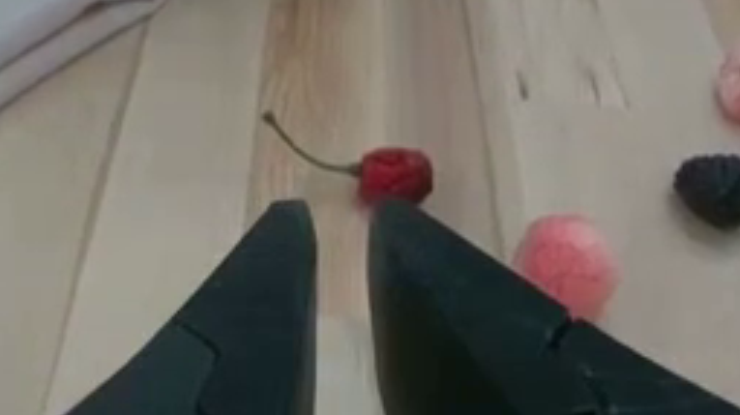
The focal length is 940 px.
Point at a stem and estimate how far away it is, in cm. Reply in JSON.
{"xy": [268, 120], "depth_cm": 31.3}
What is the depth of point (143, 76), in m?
0.326
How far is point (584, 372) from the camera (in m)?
0.065
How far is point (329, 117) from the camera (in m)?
0.316
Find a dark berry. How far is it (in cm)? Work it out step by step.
Location: (721, 181)
Opposite edges: (721, 155), (721, 227)
Size in pixels = 227 - 155 = 72 px
Actual size ≈ 2.2 cm
Depth = focal length * actual size / size in pixels = 940 * 2.2 / 72 = 28.7 cm
